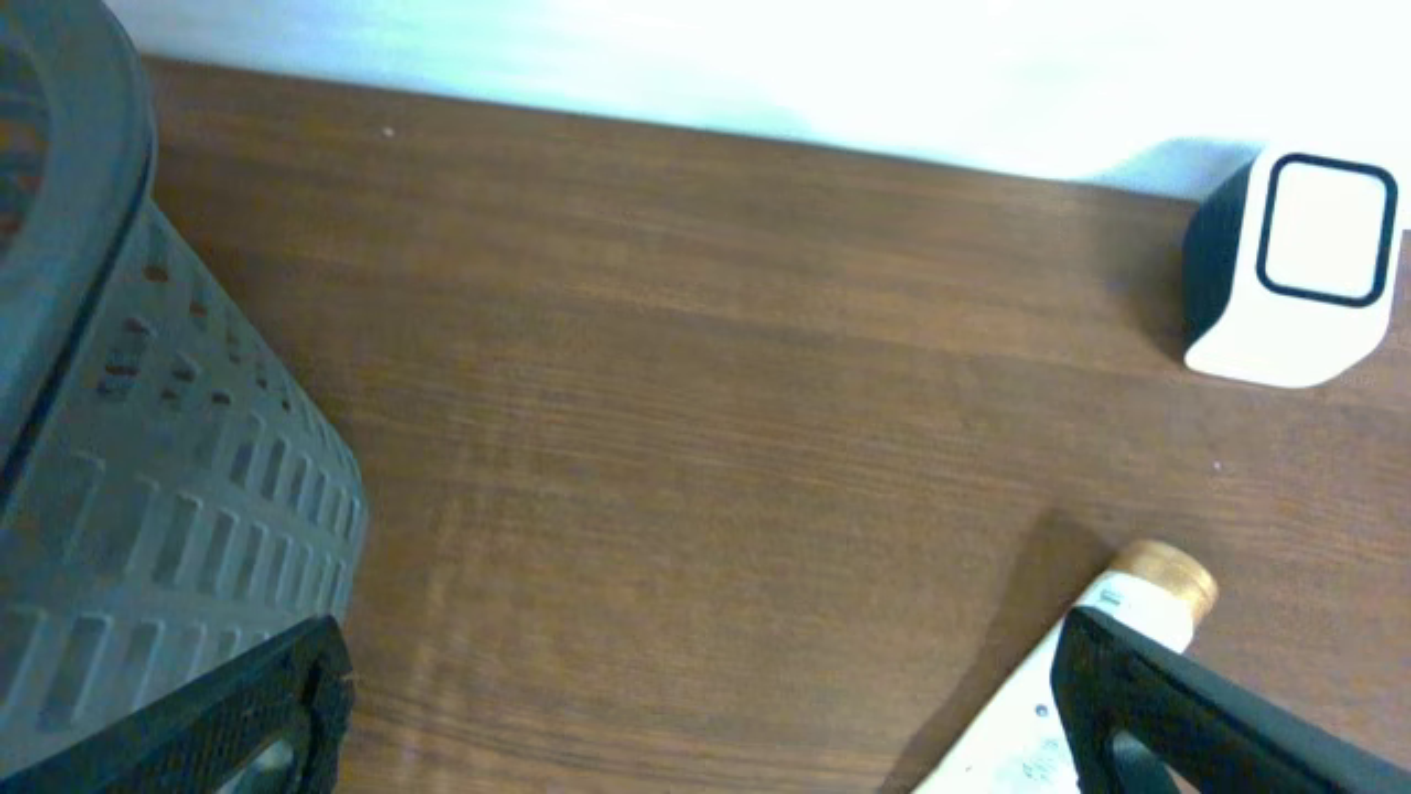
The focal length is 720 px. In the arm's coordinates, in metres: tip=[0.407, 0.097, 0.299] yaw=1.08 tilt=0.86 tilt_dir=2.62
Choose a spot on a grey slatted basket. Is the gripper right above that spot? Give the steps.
Grey slatted basket: pixel (184, 508)
Going straight down, the gripper lands at: (683, 690)
Gap right in the picture ≈ -0.158 m
Gap up in the picture ≈ 0.047 m
Picture right, in the arm's axes = (cos(yaw), sin(yaw)) = (cos(1.08), sin(1.08)) = (0.471, 0.882)
Picture up, in the arm's axes = (-sin(yaw), cos(yaw)) = (-0.882, 0.471)
Move = gap right × picture right + gap up × picture up = -0.158 × (0.471, 0.882) + 0.047 × (-0.882, 0.471) = (-0.116, -0.117) m
Target = tip + move = (0.407, 0.097) + (-0.116, -0.117) = (0.291, -0.020) m
Length of the move = √((-0.116)² + (-0.117)²) = 0.165 m
Lined up (within 0.02 m)? 0.165 ≥ 0.02, so no
